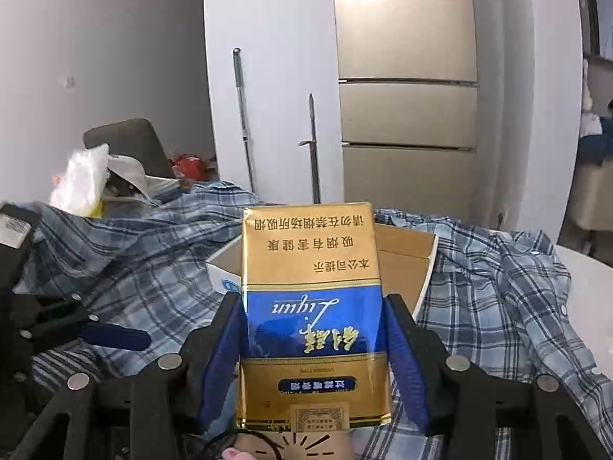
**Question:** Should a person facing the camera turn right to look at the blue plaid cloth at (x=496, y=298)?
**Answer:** No.

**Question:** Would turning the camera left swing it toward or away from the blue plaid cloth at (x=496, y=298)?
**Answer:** Away from.

